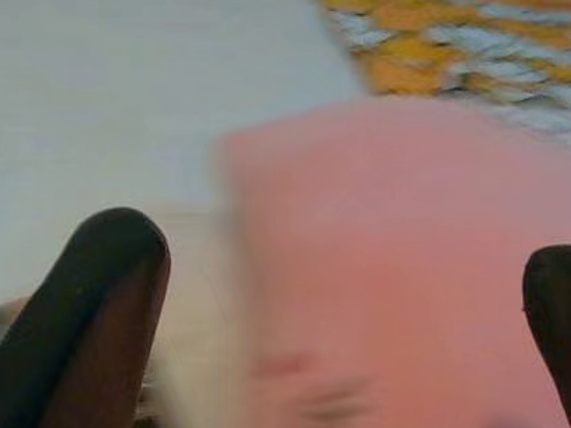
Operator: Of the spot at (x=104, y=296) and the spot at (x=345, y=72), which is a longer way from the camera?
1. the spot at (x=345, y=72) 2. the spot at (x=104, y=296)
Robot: 1
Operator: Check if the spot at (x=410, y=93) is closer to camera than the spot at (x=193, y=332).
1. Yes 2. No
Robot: 2
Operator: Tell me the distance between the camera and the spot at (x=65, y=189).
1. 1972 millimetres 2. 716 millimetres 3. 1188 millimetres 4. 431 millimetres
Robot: 4
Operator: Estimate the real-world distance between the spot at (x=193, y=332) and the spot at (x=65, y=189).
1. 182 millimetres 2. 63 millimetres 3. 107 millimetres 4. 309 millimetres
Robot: 1
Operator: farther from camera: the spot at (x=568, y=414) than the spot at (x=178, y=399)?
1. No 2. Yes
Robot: 1
